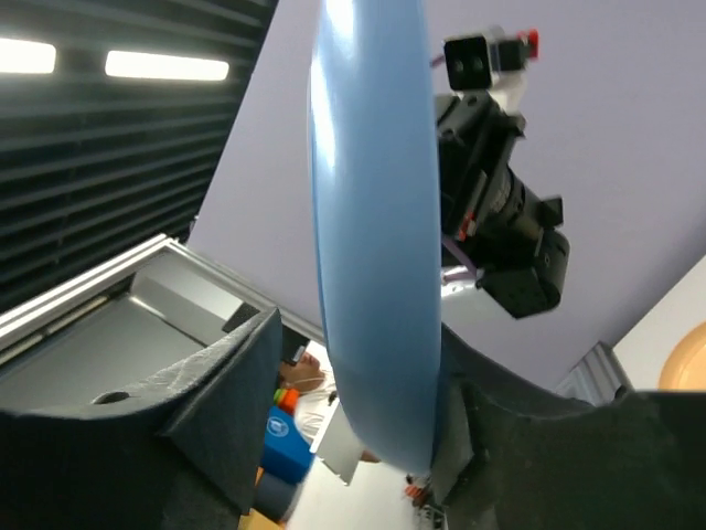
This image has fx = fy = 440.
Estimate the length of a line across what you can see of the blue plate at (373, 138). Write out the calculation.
Actual size ≈ 3.0 cm
Edges: (317, 238), (439, 233)
Size in the image = sqrt((439 - 317)^2 + (238 - 233)^2) = 122 px
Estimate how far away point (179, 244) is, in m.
0.986
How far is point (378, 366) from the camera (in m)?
0.105
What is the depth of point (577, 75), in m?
0.714
